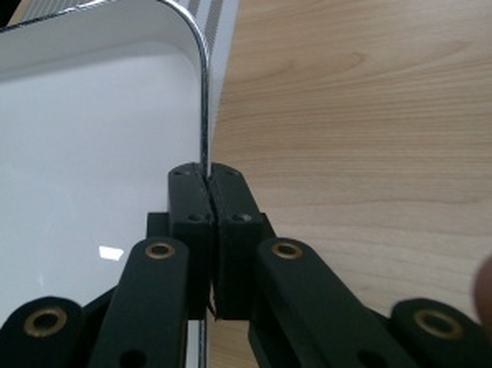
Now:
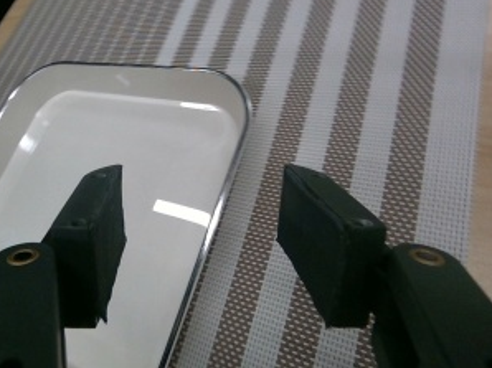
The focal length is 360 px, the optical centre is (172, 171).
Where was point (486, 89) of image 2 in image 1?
[239, 5]
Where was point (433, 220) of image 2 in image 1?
[215, 58]
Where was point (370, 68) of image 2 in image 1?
[197, 8]
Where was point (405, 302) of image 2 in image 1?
on the gripper
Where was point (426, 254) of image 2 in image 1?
on the gripper
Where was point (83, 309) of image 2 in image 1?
on the gripper
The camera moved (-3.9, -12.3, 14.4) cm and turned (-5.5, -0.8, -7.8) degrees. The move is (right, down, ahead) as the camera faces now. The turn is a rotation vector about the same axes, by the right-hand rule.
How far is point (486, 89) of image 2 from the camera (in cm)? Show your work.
Match in image 1: (239, 5)
Lens distortion: small
Corrected for the turn = (239, 5) rotated by (5.5, 0.8, 7.8) degrees = (273, -28)
Parallax in x = 273 - 486 = -213 px
Pixels from centre = 273 - 172 = 101 px
Depth = (focal length · move right - pixels from centre · move ahead) / parallax = (360 · (-3.9) - 101 · 14.4) / (-213) = (-1404 - 1454.4) / (-213) = -2858.4 / (-213) = 13.4 cm
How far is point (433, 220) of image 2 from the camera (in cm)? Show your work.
Match in image 1: (215, 58)
Lens distortion: small
Corrected for the turn = (215, 58) rotated by (5.5, 0.8, 7.8) degrees = (240, 26)
Parallax in y = 26 - 220 = -194 px
Pixels from centre = 26 - 171 = -145 px
Depth = (focal length · move down - pixels from centre · move ahead) / parallax = (360 · (-12.3) - (-145) · 14.4) / (-194) = (-4428 - (-2088)) / (-194) = -2340 / (-194) = 12.1 cm
